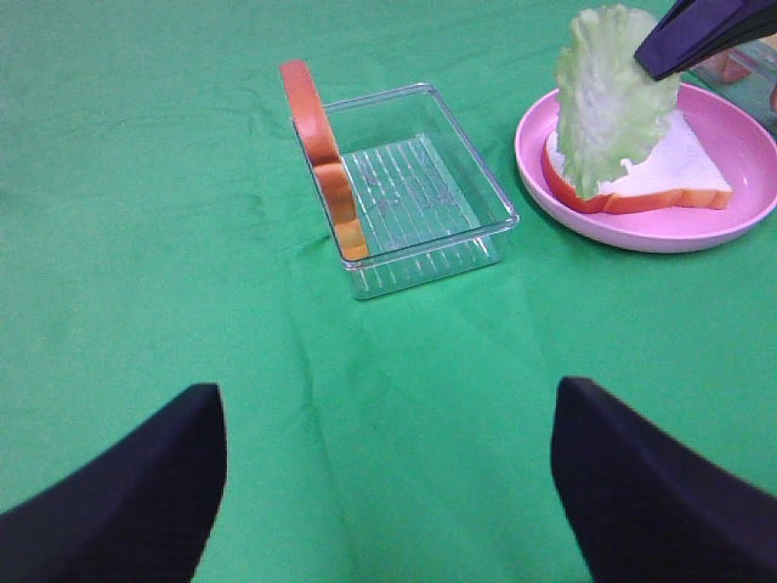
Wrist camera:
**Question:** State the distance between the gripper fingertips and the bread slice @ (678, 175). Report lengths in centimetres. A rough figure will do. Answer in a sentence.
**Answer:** From the fingertips, the distance to the bread slice @ (678, 175) comes to 44 cm.

